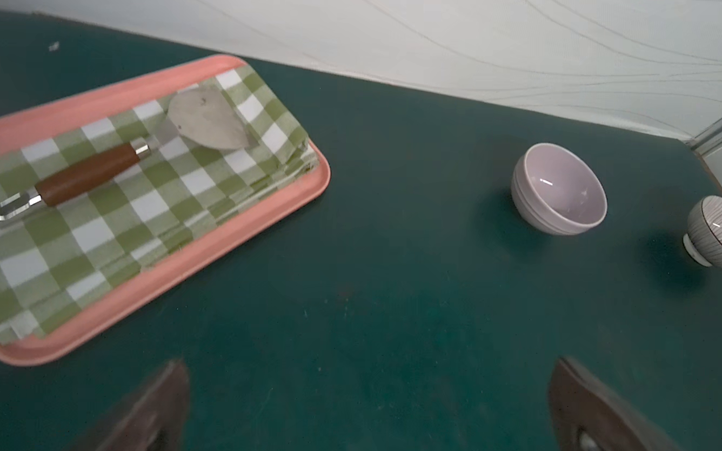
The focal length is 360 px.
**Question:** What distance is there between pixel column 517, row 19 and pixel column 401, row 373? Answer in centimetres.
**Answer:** 44.5 cm

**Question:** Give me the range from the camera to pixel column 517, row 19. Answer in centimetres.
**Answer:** 46.8 cm

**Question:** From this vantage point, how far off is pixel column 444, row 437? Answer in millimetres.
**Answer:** 334 mm

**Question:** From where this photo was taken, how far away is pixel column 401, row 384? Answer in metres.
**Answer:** 0.342 m

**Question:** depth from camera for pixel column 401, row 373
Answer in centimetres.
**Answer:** 34.7 cm

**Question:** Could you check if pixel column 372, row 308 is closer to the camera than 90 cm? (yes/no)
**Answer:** Yes

